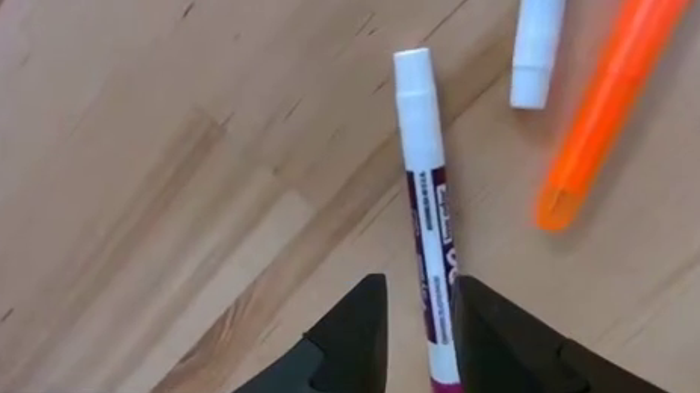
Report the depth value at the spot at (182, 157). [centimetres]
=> 13.0 centimetres
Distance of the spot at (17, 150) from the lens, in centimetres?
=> 13.1 centimetres
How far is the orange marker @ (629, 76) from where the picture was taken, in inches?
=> 4.4 inches
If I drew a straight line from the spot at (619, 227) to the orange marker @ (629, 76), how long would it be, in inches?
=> 1.7 inches
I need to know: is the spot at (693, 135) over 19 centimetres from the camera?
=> no
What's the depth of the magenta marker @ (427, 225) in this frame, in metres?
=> 0.127 metres
